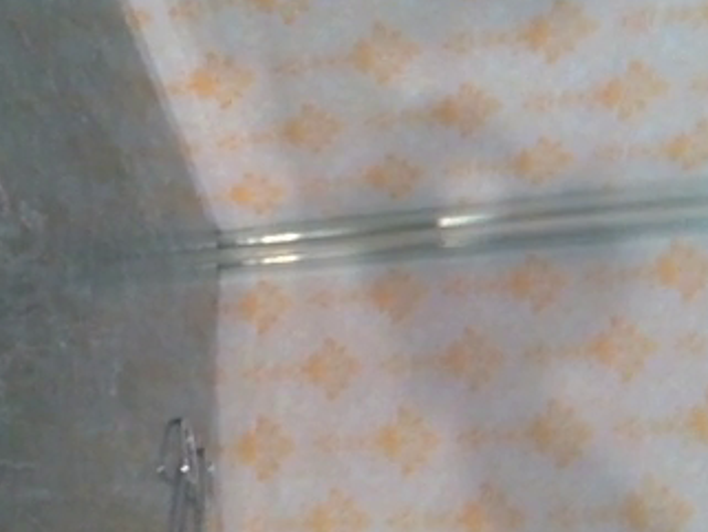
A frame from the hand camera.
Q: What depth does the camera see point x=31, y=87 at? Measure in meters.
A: 0.401
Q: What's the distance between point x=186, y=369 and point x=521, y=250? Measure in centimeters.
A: 34.8
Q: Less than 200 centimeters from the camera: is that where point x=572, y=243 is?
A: yes
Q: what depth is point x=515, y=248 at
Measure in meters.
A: 0.828
